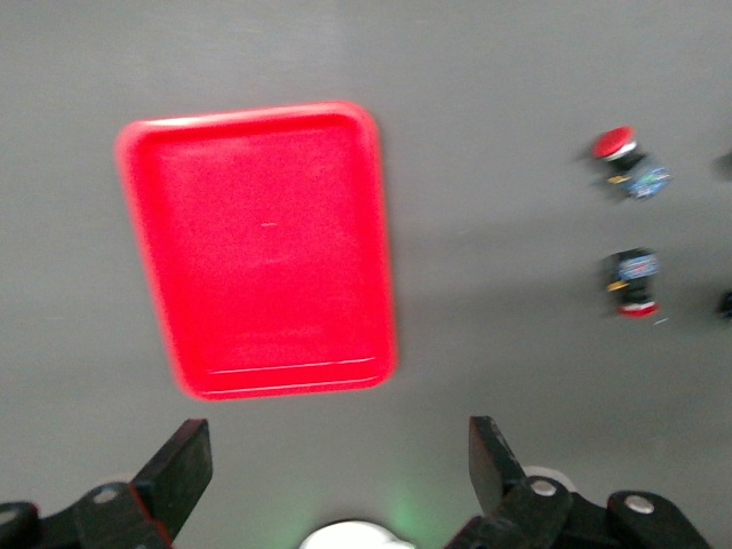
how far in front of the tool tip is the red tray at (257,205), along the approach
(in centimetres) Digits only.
35
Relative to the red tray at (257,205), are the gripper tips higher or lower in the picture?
lower
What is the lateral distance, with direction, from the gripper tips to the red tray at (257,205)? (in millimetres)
left: 116
